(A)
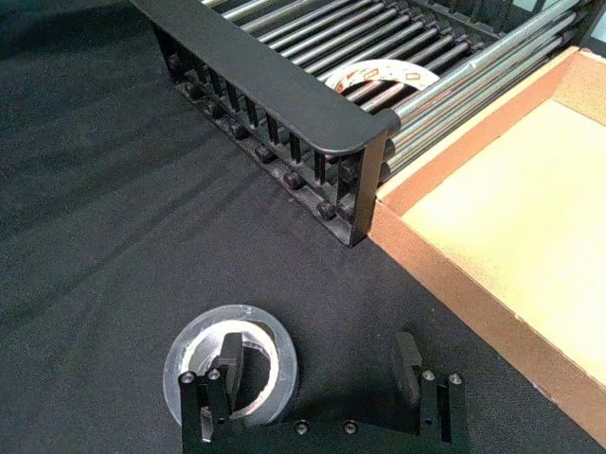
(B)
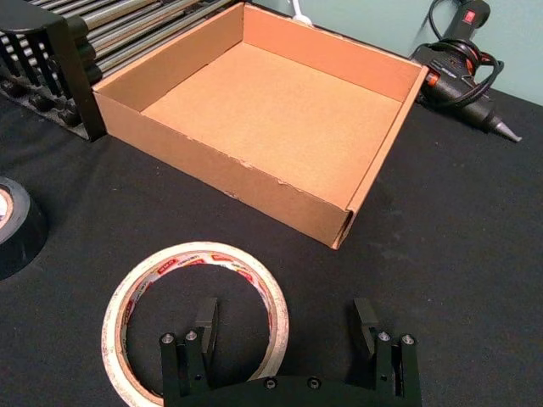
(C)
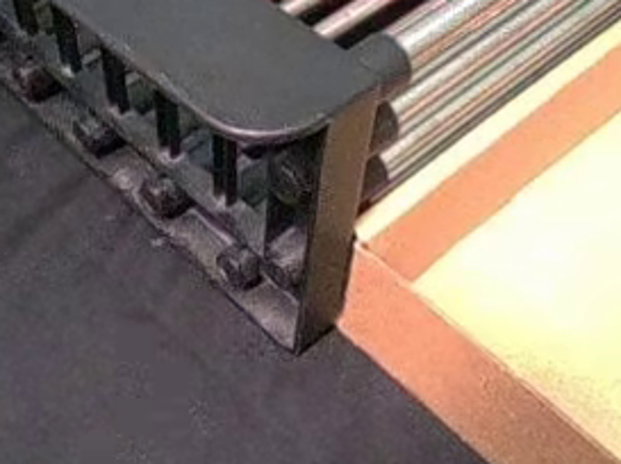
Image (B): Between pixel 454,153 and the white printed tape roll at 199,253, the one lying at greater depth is pixel 454,153.
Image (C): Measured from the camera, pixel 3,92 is 28.3 cm away.
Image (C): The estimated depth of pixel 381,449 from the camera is 21.3 cm.
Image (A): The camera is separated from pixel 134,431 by 17.3 cm.
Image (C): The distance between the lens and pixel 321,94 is 16.1 cm.
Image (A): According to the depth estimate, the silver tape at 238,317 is 17.7 cm from the camera.
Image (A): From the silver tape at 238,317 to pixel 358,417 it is 7.3 cm.
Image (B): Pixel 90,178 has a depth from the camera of 23.1 cm.
